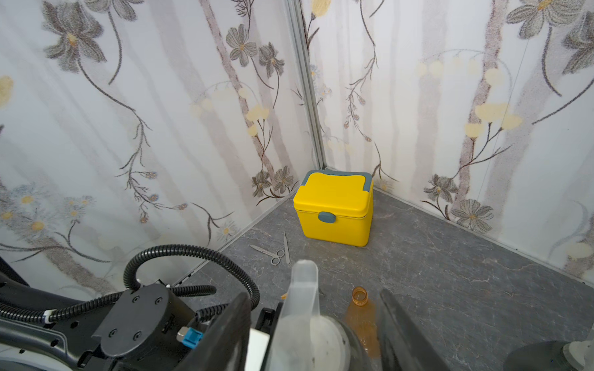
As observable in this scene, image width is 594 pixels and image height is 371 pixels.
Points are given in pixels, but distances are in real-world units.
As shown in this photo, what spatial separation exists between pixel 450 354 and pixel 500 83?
0.52m

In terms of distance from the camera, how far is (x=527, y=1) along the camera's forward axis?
358 millimetres

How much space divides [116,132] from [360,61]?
0.66m

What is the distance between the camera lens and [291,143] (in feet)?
2.96

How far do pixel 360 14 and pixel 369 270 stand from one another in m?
0.64

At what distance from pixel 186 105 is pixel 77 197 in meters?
0.32

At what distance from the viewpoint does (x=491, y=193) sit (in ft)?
1.82

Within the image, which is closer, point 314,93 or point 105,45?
point 105,45

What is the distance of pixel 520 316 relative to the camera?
45.2 centimetres

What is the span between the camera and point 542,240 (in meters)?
0.52

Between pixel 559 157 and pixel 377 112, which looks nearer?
pixel 559 157

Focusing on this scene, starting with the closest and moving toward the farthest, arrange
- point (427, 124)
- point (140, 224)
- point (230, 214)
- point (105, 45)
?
point (105, 45)
point (427, 124)
point (140, 224)
point (230, 214)

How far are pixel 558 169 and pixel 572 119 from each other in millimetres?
101

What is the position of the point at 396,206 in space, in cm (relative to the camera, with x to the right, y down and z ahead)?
(33.4, 6.4, 74.0)

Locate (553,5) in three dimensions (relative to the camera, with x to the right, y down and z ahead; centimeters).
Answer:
(42.5, -27.7, 33.9)

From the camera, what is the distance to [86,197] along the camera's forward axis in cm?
56.9

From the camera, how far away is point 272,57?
0.73 metres

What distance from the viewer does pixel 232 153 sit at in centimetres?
76.1

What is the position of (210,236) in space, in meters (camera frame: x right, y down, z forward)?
(-0.301, 0.165, 0.816)

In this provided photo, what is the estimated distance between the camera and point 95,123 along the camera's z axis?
1.745 ft

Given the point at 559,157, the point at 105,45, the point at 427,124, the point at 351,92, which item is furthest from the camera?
the point at 351,92

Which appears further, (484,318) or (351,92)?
(351,92)

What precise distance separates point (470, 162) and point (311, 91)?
0.56m
